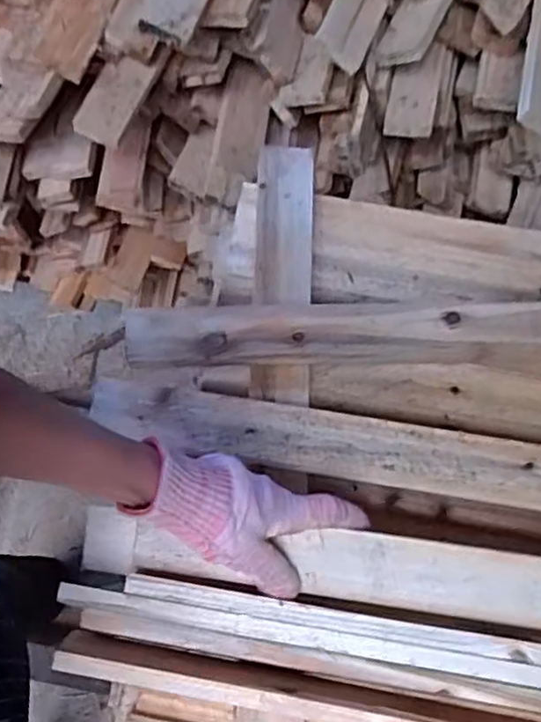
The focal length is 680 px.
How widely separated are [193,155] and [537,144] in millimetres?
400

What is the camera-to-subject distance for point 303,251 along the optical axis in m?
0.677

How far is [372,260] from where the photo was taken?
2.292ft

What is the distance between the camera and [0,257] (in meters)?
1.200

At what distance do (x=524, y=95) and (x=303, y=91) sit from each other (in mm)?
229

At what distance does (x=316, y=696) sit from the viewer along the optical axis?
17.62 inches

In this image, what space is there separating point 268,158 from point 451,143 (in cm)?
35.3

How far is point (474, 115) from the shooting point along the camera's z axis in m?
0.903

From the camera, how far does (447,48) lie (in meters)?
0.866

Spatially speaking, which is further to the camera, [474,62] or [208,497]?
[474,62]

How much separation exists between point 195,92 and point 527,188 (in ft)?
1.353

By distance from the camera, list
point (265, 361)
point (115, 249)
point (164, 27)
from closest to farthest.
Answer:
point (265, 361), point (164, 27), point (115, 249)

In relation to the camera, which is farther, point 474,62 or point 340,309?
point 474,62

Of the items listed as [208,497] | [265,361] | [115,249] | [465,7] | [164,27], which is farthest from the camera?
[115,249]

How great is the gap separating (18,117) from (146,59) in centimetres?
15.3

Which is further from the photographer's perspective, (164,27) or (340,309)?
(164,27)

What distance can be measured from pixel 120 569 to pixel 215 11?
22.40 inches

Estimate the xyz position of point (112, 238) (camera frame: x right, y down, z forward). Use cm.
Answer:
(-26.5, -19.0, 118.8)

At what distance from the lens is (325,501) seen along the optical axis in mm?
490

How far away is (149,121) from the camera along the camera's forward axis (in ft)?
3.173

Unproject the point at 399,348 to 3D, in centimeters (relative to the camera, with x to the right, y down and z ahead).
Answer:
(11.1, -0.6, 61.6)

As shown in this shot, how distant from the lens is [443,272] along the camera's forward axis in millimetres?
697

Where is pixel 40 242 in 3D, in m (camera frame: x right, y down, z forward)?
(-0.399, -0.192, 1.229)
